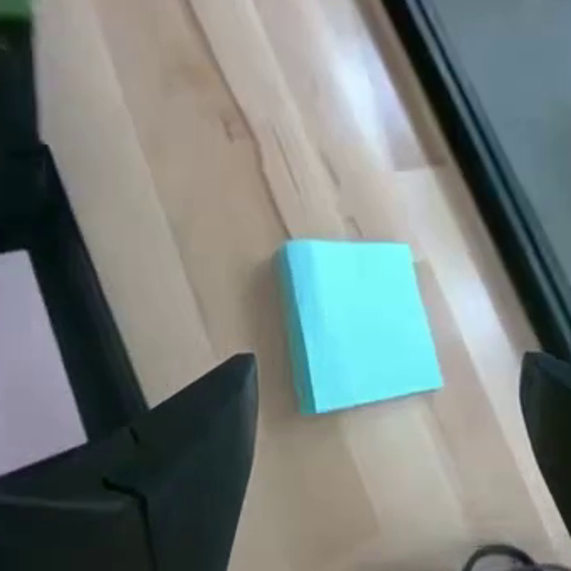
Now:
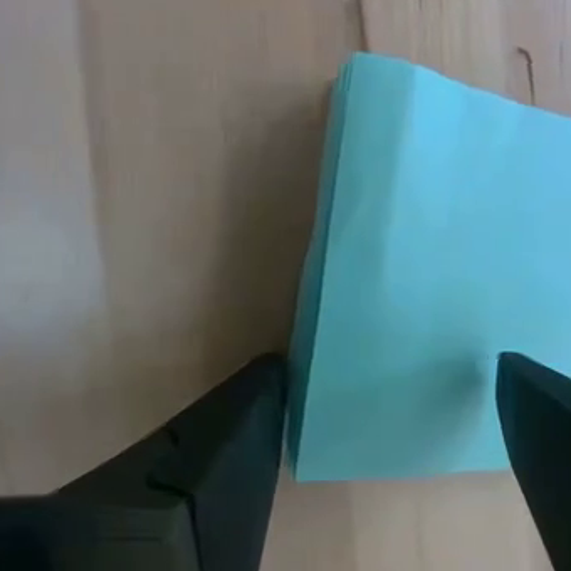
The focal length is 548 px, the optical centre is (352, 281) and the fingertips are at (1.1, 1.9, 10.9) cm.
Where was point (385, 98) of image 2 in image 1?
[303, 257]
